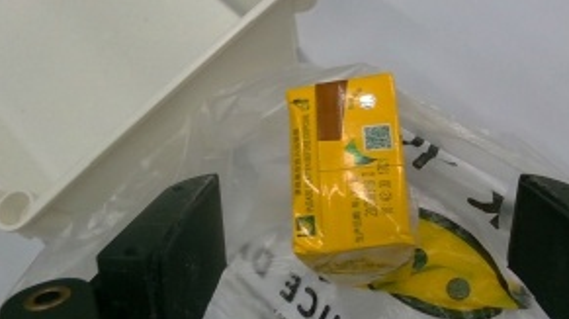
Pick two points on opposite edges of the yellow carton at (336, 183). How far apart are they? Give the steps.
True span: about 3.6 cm
Edge pixels: (294, 189), (403, 175)
Apparent span = sqrt((403 - 294)^2 + (189 - 175)^2) = 110 px
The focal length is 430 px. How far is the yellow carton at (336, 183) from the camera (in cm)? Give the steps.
Distance = focal length * true span / apparent span = 430 * 3.6 / 110 = 14.1 cm
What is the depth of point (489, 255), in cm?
23.0
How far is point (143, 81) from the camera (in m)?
0.295
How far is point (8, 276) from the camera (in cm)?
26.1
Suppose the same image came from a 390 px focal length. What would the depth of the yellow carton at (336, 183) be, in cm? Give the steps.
Distance = focal length * true span / apparent span = 390 * 3.6 / 110 = 12.8 cm
